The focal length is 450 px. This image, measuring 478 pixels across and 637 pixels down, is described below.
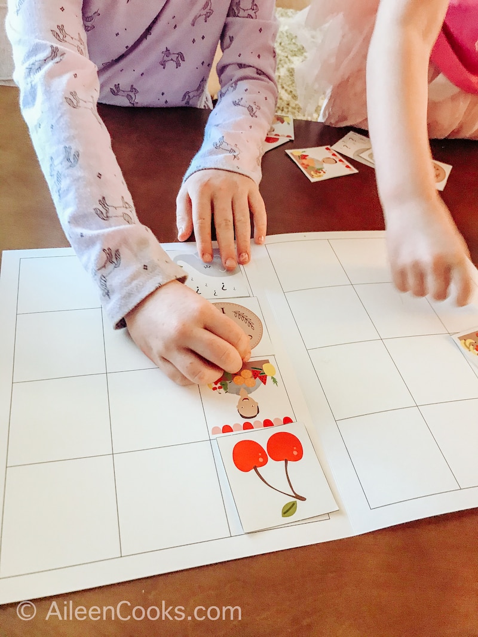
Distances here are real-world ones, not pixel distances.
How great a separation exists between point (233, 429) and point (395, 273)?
8.9 inches

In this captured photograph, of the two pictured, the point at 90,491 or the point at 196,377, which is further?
the point at 196,377

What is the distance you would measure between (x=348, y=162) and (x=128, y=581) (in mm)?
634

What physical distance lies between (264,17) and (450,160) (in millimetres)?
377

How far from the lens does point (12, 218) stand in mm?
520

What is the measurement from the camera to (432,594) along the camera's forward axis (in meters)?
0.31

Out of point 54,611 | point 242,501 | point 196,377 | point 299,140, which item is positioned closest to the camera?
point 54,611

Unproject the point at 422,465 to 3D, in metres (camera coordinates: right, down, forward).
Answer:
(0.15, 0.12, 0.37)

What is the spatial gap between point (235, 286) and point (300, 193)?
22cm

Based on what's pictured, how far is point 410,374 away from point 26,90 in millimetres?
508

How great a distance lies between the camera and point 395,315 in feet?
1.64

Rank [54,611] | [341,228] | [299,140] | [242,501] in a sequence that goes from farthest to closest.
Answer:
1. [299,140]
2. [341,228]
3. [242,501]
4. [54,611]

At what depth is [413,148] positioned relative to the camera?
1.56ft

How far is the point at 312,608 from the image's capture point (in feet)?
0.98

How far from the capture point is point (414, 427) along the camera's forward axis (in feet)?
1.30

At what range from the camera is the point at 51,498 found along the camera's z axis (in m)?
0.31

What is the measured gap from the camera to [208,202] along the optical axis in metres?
0.55

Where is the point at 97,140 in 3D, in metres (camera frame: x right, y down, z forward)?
(-0.15, -0.19, 0.48)

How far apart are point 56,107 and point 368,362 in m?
0.42

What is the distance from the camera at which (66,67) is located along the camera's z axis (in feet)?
1.62

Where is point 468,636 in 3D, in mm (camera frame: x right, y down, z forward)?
(154, 213, 301)

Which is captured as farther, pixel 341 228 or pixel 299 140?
pixel 299 140

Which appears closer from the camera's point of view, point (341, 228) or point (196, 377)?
point (196, 377)
